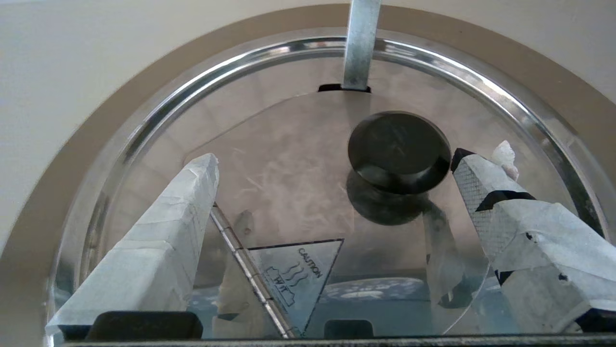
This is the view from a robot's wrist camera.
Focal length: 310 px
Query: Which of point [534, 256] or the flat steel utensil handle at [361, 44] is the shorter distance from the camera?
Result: Point [534, 256]
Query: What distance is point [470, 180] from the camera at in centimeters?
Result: Around 10.6 cm
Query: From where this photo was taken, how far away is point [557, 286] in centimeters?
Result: Around 6.7 cm
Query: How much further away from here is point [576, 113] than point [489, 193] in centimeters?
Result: Around 6.7 cm
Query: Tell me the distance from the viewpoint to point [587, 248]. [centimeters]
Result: Around 7.1 cm
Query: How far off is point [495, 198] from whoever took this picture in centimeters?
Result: Around 9.2 cm
